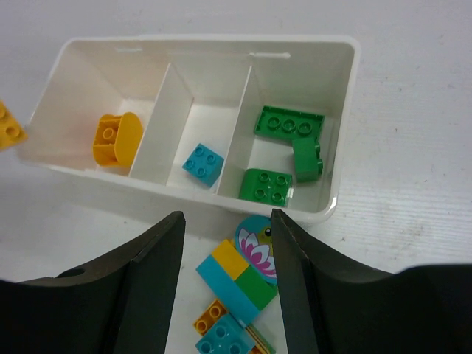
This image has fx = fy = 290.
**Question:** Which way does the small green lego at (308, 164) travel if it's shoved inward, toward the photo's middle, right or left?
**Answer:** left

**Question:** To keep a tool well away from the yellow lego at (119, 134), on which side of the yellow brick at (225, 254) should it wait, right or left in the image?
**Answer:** right

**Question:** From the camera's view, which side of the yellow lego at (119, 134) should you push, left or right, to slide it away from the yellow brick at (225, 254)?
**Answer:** right

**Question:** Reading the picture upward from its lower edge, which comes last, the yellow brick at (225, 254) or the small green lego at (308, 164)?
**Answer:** the small green lego

